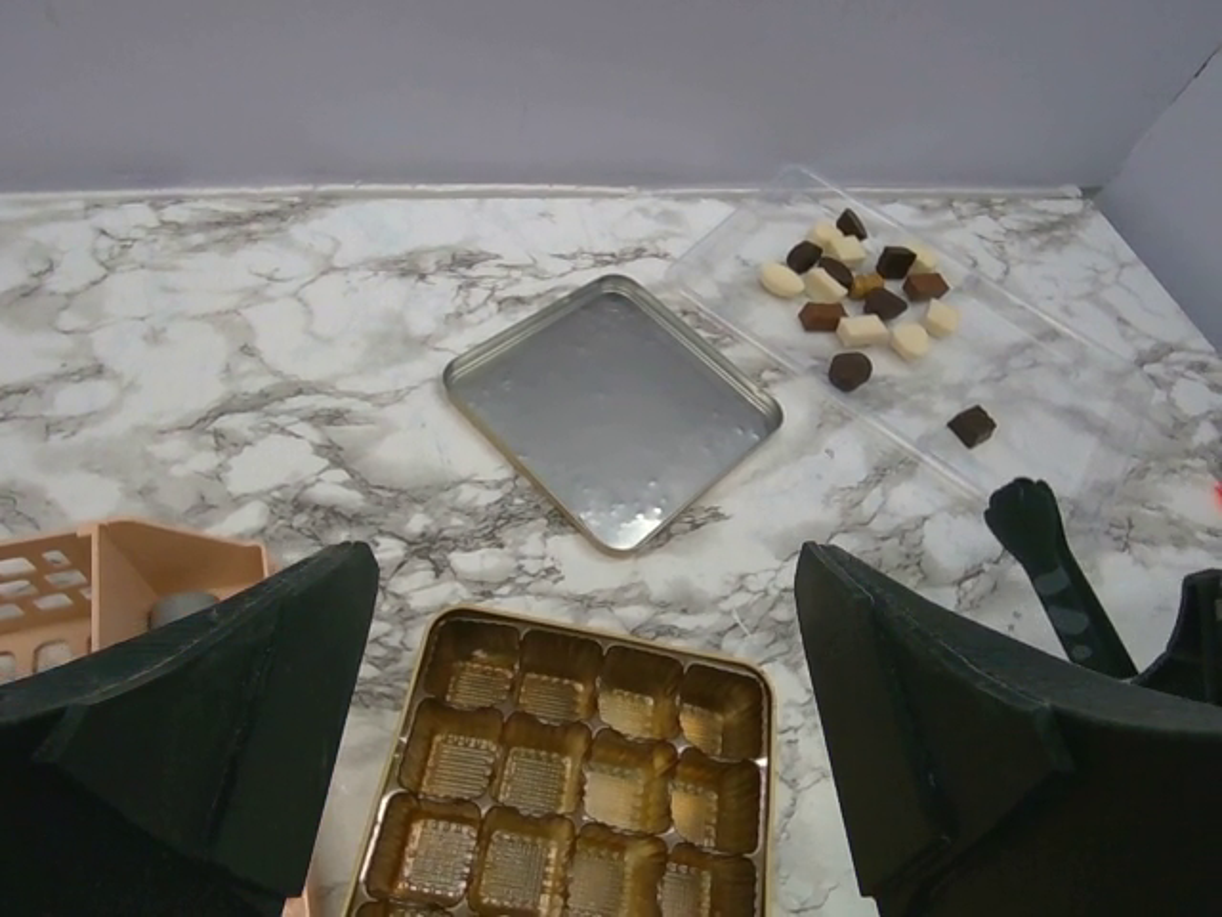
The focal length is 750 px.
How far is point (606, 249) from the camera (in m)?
0.628
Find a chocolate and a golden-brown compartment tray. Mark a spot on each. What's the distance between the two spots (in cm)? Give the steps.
Chocolate: pixel (974, 425), depth ≈ 57.5 cm
Golden-brown compartment tray: pixel (579, 772), depth ≈ 36.3 cm
Difference across the image ≈ 34.6 cm
Depth difference = 57.5 − 36.3 = 21.2 cm
Total distance = √(difference across the image² + depth difference²) = √(34.6² + 21.2²) = 40.6 cm
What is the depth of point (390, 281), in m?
0.563
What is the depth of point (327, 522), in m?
0.449
